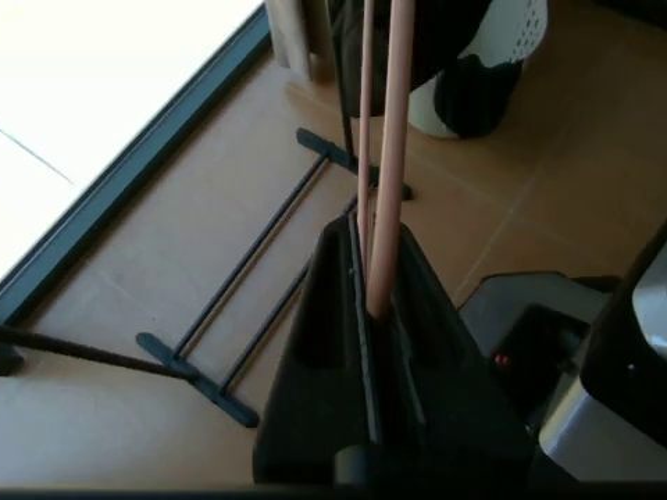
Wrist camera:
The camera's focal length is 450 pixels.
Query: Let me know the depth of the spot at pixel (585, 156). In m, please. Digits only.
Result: 1.28
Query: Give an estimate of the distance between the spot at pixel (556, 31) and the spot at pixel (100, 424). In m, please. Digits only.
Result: 1.77
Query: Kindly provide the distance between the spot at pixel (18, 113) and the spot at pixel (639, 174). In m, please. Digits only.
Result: 1.68
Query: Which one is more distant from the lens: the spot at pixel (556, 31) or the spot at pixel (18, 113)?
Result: spot at pixel (556, 31)
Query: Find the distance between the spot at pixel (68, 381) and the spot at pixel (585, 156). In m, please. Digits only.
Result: 1.57
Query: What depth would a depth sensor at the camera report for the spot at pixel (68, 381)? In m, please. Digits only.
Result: 1.22
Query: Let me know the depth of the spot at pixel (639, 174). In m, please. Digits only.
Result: 1.24
